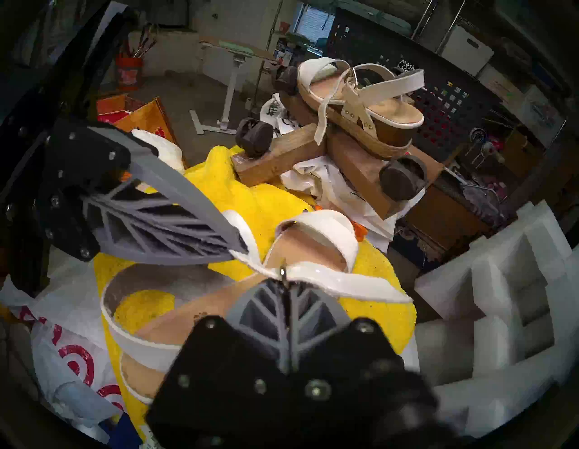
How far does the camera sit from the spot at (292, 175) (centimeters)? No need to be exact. approx. 35 cm
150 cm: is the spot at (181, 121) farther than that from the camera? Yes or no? yes
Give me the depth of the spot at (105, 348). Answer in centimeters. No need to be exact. approx. 14 cm
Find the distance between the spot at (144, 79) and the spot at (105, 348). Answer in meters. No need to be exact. approx. 3.16 m
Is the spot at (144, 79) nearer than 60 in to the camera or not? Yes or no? no
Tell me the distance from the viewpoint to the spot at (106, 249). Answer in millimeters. approx. 84 mm
